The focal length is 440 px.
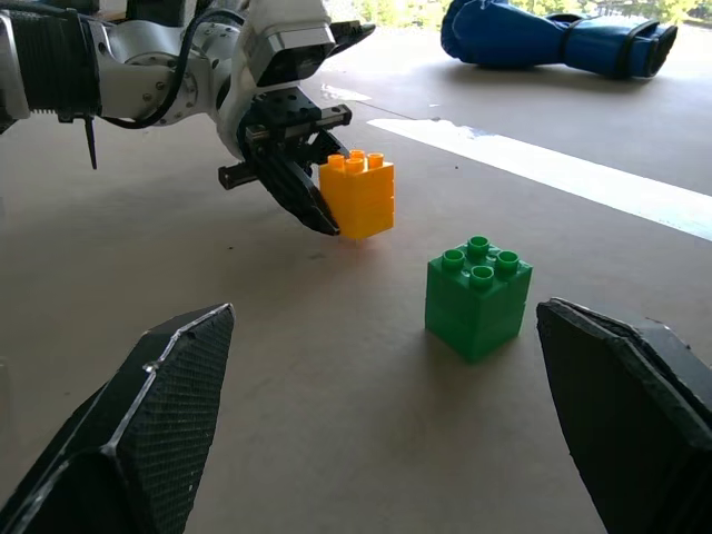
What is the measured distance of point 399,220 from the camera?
0.282 m

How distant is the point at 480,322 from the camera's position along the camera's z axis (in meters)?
0.175

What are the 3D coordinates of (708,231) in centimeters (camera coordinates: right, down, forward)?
(20.5, -2.0, 24.8)

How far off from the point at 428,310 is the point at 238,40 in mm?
192

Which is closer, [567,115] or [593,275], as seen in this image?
[593,275]

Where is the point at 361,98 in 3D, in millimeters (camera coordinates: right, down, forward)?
(15, -194, 508)

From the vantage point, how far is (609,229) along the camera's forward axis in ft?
0.844

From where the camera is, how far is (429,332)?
8.01 inches

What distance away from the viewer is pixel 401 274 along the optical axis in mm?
239

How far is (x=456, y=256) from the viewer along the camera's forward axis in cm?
18.8

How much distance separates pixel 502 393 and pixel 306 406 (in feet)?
0.254

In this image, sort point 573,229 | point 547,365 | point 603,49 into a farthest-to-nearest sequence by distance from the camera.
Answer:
1. point 603,49
2. point 573,229
3. point 547,365

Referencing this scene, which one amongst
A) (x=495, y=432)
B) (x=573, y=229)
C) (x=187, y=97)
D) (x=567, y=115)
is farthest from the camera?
(x=567, y=115)

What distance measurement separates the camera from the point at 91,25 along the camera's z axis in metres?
0.269

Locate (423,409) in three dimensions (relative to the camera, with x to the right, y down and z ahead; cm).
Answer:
(2.9, 5.5, 16.9)

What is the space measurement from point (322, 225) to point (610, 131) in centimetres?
28.2

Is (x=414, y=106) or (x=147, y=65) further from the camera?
(x=414, y=106)

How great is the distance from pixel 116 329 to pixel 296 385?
0.331 feet

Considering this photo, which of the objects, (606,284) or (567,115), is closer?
(606,284)

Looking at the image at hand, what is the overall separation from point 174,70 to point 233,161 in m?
0.099

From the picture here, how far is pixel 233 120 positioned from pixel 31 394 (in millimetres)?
187

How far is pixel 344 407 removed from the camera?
0.172 metres

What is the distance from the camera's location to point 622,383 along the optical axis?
0.068 m
